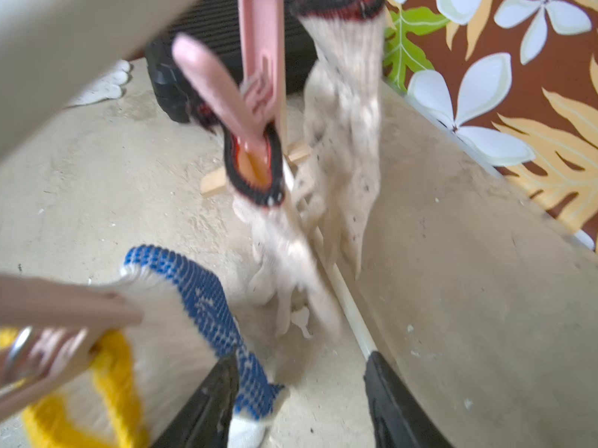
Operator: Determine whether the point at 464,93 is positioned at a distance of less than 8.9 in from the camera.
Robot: No.
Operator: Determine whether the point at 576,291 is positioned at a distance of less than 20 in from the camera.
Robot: Yes.
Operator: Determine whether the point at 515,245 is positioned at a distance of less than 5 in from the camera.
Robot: No.
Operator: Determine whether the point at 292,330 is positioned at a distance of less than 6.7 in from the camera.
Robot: No.
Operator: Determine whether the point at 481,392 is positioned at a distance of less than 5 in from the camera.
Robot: No.
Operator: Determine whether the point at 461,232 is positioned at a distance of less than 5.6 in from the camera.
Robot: No.
